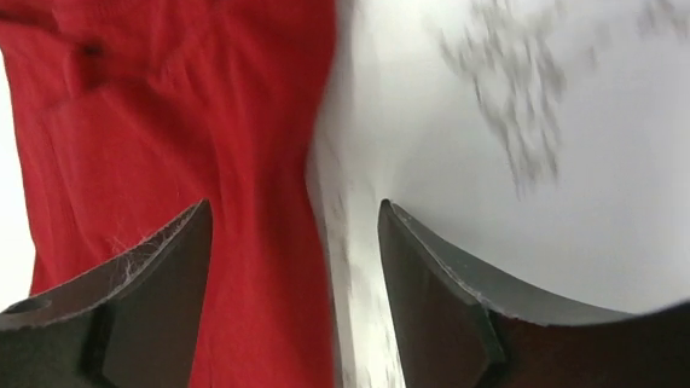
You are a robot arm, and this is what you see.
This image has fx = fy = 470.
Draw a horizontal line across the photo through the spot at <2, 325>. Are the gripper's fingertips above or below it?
In the photo, the gripper's fingertips are above the spot at <2, 325>.

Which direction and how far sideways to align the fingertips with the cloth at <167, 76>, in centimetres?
Close to 5.4 centimeters to the left.

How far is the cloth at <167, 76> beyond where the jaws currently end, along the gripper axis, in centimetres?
About 7.1 centimeters, forward only.

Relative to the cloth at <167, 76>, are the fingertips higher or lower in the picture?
The fingertips are lower in the picture.

